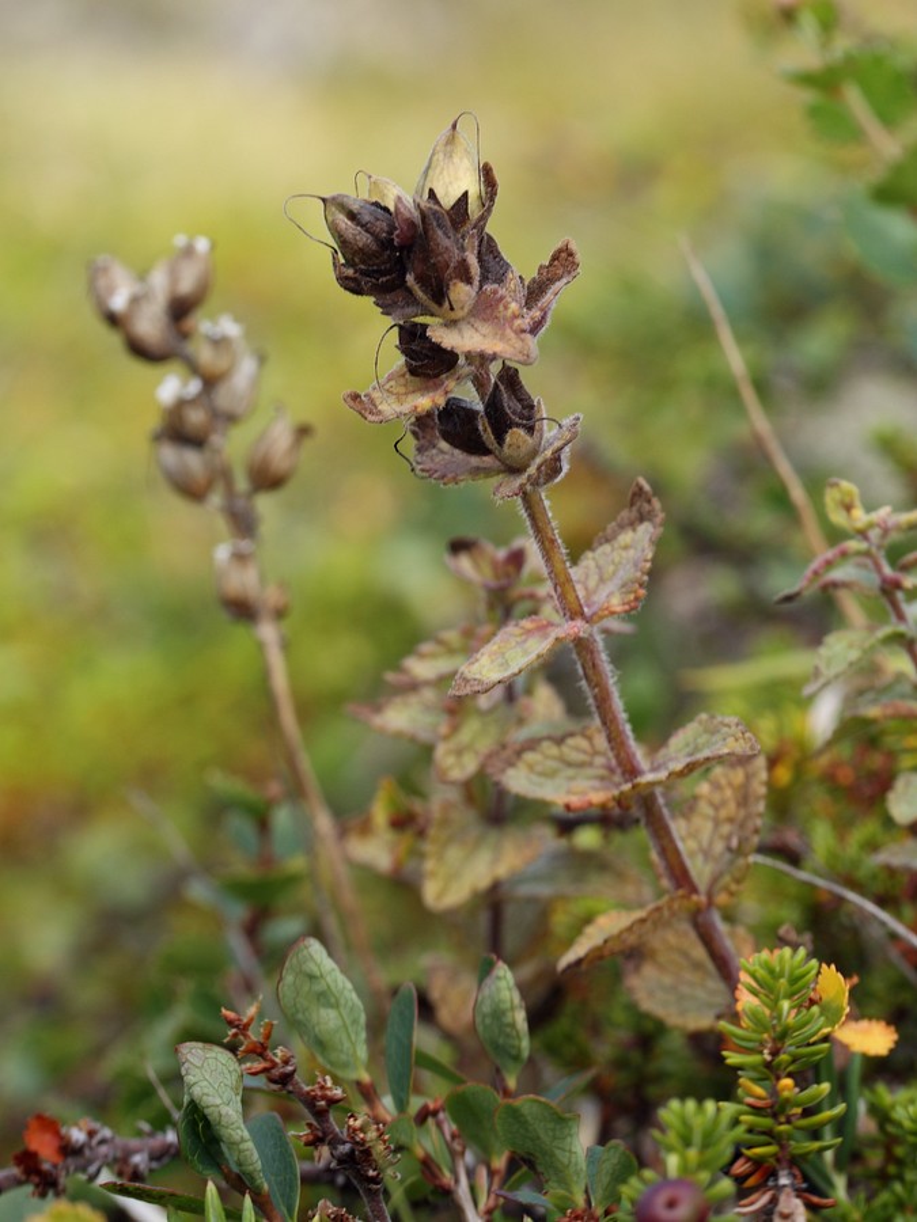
The 3D distance between the alpine bartsia plant near (578, 602) and the green leaf near (222, 1103) comes to 3.0 inches.
Checking the yellowing leaf near (724, 824) against the green leaf near (222, 1103), the one with less depth is the green leaf.
Measured from the camera, the farther of pixel (909, 171) and the alpine bartsia plant near (578, 602) is pixel (909, 171).
Depth-wise, of the hairy plant stem near (622, 736) and pixel (184, 298), the nearer is the hairy plant stem near (622, 736).
Between pixel (461, 845) and the paired leaf near (325, 1009), the one lying at greater depth is pixel (461, 845).
The segment joining the paired leaf near (325, 1009) and the hairy plant stem near (622, 736) has a length of 2.0 inches.
From where the picture was taken, pixel (856, 941) is about 11.2 inches away.
Straight-line distance, pixel (909, 171) to the yellowing leaf near (724, 824): 6.0 inches.
